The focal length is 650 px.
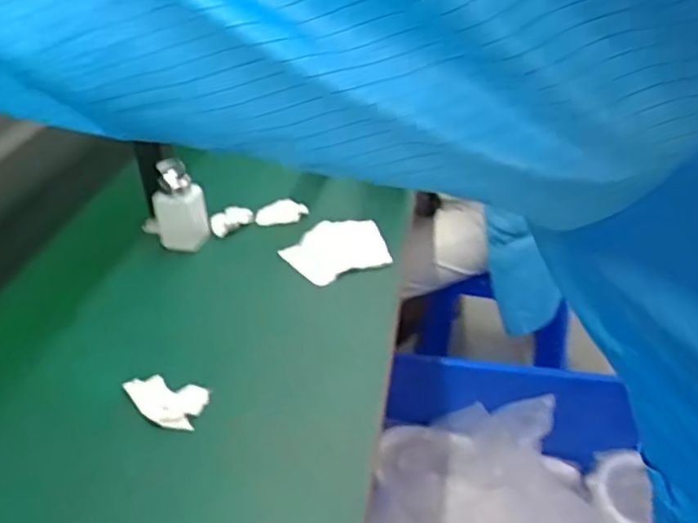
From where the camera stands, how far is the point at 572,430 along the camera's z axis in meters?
1.297

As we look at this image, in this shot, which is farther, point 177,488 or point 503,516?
point 503,516

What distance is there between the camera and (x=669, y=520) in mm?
432

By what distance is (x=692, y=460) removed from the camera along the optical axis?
320mm

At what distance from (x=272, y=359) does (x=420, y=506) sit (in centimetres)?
58.1

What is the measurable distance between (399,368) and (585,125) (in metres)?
1.234

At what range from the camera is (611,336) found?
29.0 centimetres

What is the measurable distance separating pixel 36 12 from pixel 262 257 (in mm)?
698

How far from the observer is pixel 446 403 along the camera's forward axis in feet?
4.316

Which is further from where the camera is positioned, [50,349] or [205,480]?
[50,349]

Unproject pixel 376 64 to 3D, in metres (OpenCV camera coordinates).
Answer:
(0.007, -0.051, 0.168)

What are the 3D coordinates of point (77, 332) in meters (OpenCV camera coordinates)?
(-0.324, 0.085, 0.762)

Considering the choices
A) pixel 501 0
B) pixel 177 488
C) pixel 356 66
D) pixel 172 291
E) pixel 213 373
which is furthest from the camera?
pixel 172 291

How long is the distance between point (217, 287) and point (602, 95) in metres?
0.729

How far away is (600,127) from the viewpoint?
0.162m

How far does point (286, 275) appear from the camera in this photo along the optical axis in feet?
2.793

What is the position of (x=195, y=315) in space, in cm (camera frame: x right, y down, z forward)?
(-19.0, 6.7, 79.2)

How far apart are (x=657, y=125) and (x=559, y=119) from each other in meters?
0.024

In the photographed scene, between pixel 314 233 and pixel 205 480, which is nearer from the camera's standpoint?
pixel 205 480

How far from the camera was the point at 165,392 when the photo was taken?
67.3 centimetres

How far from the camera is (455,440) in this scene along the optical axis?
51.98 inches

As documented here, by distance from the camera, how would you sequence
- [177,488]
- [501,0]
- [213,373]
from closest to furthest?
[501,0]
[177,488]
[213,373]

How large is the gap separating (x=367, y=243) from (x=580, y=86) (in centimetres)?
73.1
